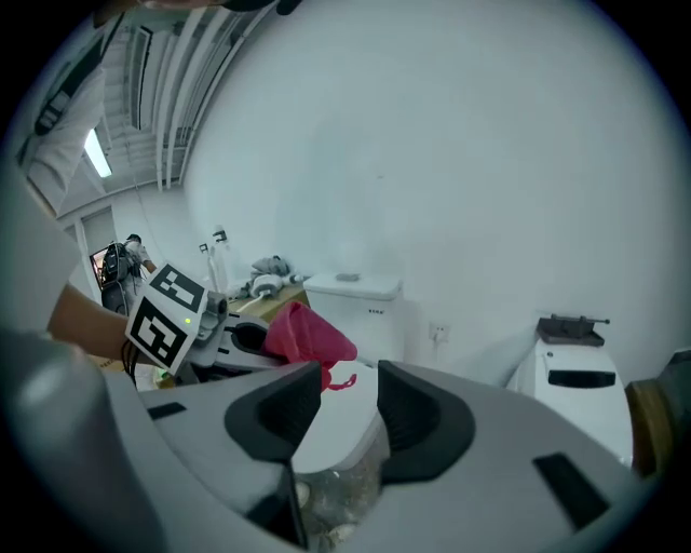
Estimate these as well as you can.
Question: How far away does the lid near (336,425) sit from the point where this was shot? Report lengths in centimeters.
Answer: 38.6

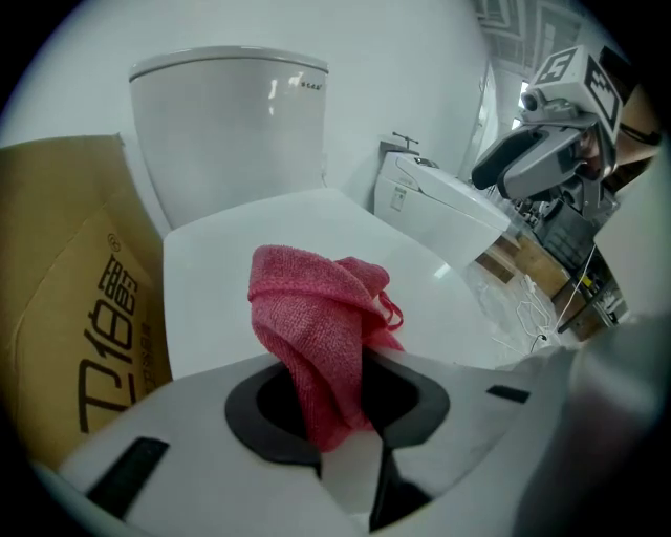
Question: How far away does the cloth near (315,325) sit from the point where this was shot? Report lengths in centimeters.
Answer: 7.2

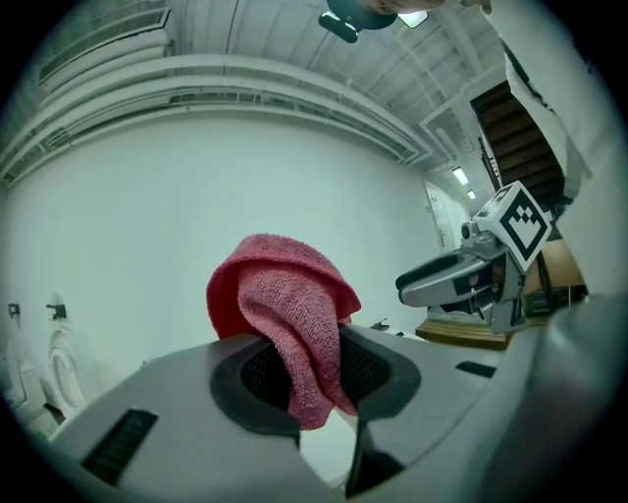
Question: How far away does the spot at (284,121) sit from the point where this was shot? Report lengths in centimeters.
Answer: 111.9

